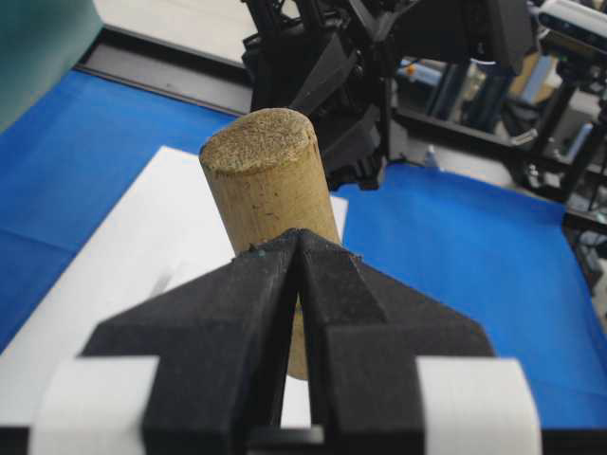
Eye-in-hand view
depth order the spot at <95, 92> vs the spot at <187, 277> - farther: The spot at <95, 92>
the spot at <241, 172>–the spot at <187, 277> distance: 32 cm
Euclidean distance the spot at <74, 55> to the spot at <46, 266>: 40 cm
